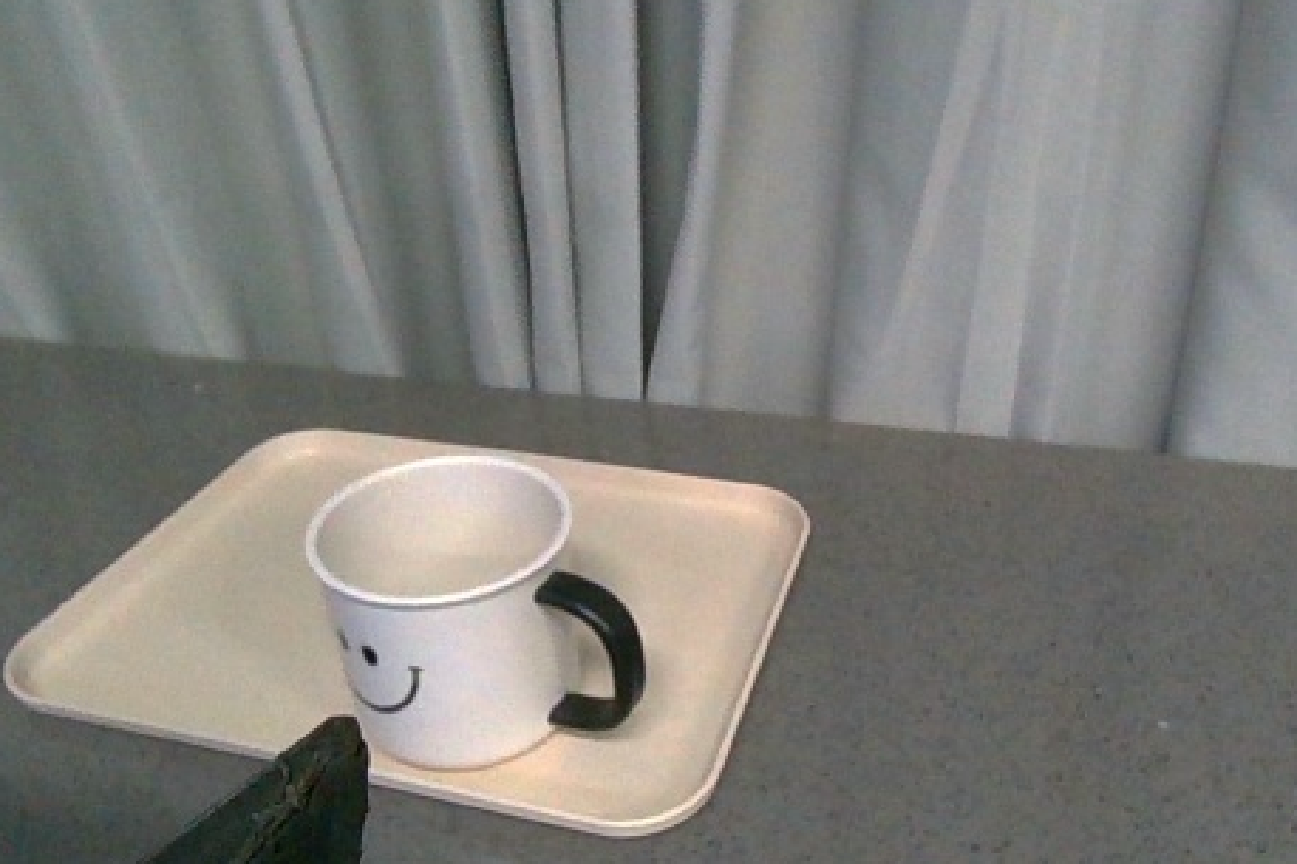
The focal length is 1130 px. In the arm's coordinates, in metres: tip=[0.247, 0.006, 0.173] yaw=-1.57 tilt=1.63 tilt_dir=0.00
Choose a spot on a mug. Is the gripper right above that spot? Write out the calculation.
Mug: at (437, 548)
Where the gripper would land: below the image
Error right in the image ≈ -0.137 m
Error up in the image ≈ 0.330 m
Image right, in the arm's axes = (cos(yaw), sin(yaw)) = (cos(-1.57), sin(-1.57)) = (0.001, -1.000)
Image up, in the arm's axes = (-sin(yaw), cos(yaw)) = (1.000, 0.001)
Move = error right × image right + error up × image up = -0.137 × (0.001, -1.000) + 0.330 × (1.000, 0.001) = (0.330, 0.137) m
New position = tip + move = (0.247, 0.006) + (0.330, 0.137) = (0.577, 0.143) m
Distance to move = √(0.330² + 0.137²) = 0.357 m
Lined up (within 0.02 m)? 0.357 ≥ 0.02, so no
